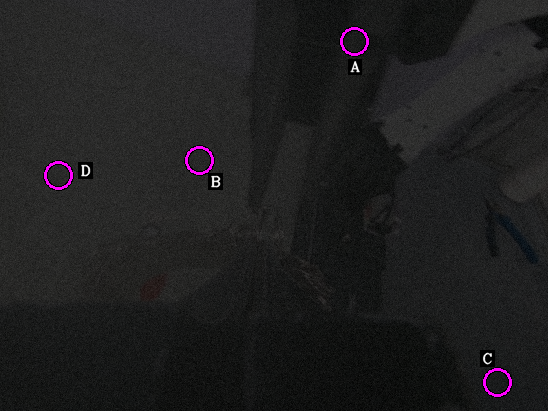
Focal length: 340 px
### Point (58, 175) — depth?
44.2 cm.

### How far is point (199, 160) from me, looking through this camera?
53.4 cm.

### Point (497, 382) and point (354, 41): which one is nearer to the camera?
Point (354, 41).

